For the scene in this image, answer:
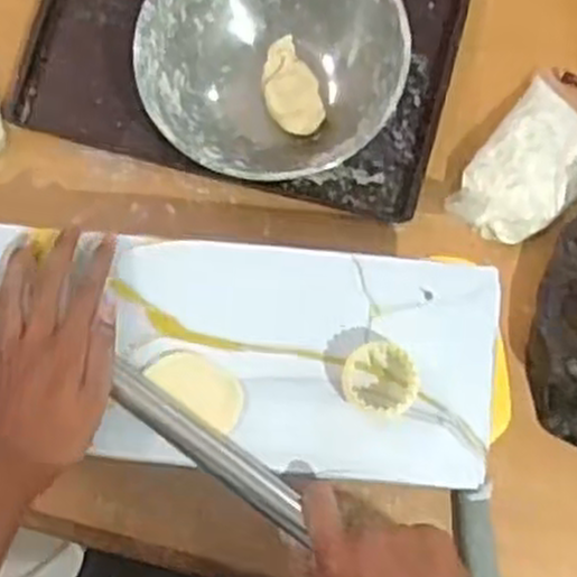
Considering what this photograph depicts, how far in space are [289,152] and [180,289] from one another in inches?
8.46

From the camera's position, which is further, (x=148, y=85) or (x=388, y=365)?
(x=148, y=85)

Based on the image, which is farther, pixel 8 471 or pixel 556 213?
pixel 556 213

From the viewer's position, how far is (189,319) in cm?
64.7

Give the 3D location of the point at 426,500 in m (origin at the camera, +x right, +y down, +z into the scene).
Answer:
(0.116, 0.178, 0.747)

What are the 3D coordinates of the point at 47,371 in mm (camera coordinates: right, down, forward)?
(-158, 54, 580)

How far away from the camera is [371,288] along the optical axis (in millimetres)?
641

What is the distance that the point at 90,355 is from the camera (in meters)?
0.588

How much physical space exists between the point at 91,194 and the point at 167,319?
19.8 cm

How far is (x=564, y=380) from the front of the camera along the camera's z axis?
72.7 cm

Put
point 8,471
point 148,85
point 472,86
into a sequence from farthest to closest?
point 472,86
point 148,85
point 8,471

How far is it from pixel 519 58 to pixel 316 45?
0.603 feet

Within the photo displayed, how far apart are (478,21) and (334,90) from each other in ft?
0.518

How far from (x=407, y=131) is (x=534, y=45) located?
0.478 ft

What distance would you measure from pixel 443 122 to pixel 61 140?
0.344m

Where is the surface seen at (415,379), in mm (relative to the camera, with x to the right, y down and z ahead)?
(88, 63, 621)

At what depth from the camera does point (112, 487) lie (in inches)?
29.36

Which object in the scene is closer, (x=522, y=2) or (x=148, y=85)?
(x=148, y=85)

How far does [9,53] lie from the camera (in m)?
0.842

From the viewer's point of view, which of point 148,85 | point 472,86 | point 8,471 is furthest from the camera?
point 472,86

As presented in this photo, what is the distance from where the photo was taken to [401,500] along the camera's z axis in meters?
0.754

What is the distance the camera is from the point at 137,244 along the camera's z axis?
63.9cm

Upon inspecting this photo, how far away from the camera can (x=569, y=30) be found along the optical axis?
827mm
